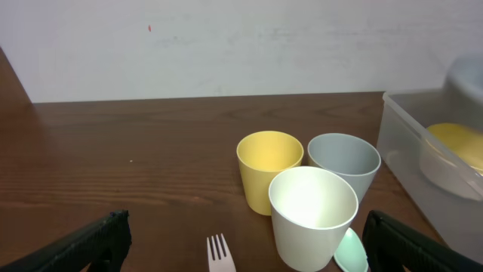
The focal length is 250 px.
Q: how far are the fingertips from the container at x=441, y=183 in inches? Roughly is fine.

Around 10 inches.

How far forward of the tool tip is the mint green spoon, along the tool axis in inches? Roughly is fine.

Around 4 inches.

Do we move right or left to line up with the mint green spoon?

Right.

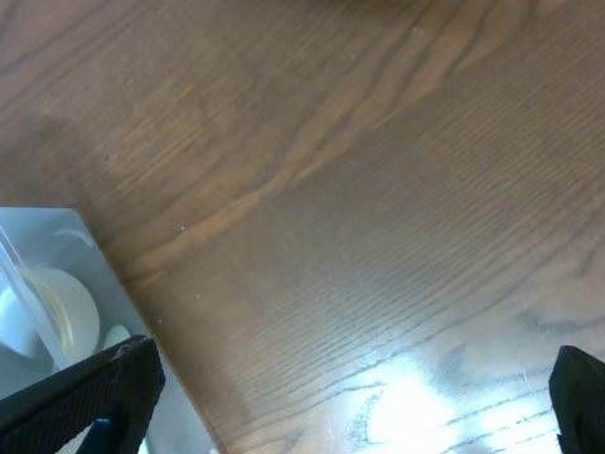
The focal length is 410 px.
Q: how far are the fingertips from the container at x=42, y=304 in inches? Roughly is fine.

Around 11 inches.

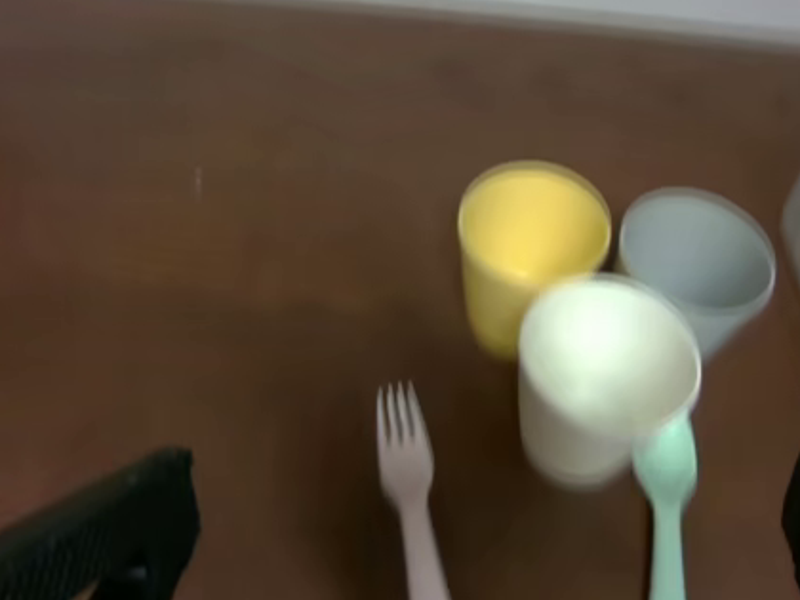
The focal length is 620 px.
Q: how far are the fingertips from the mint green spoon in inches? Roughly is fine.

Around 10 inches.

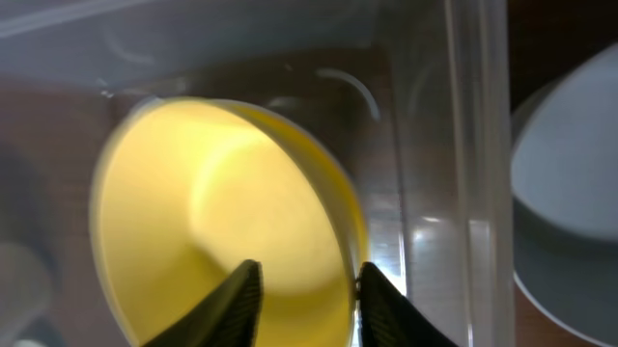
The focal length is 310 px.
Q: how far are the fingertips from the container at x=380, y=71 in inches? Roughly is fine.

Around 4 inches.

